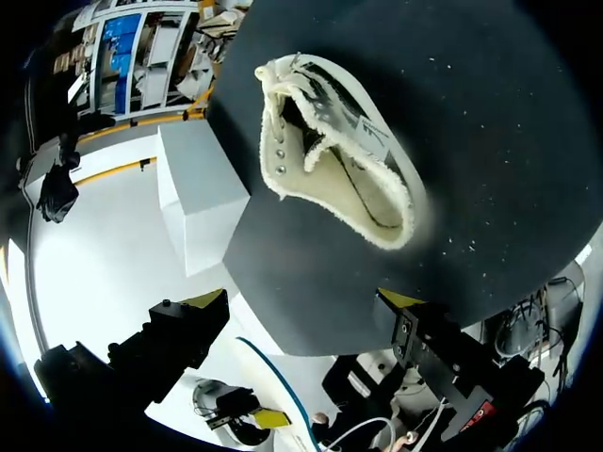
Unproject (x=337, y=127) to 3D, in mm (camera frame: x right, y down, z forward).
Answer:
(26, -71, 132)

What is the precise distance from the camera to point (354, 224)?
18.6 centimetres

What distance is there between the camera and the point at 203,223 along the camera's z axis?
0.361m

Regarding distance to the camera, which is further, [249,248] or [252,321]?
[252,321]

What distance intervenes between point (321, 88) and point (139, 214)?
1789mm

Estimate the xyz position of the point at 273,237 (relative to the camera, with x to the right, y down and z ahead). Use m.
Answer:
(-0.056, 0.027, 0.379)

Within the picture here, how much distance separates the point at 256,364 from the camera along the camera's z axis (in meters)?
1.176

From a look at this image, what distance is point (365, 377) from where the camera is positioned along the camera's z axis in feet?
4.374

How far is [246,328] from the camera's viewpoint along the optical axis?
4.202 feet

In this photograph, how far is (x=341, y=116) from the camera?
0.469 ft

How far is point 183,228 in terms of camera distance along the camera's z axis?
628 mm

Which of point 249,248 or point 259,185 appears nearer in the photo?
point 259,185

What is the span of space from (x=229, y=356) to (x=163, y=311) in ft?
4.830

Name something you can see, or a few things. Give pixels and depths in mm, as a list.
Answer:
- shoe [332,168]: 206 mm
- shoebox [192,192]: 328 mm

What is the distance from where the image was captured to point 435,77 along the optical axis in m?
0.120

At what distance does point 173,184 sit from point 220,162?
0.395 ft

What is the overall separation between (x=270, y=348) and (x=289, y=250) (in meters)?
1.146

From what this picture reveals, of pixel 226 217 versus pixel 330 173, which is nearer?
pixel 330 173
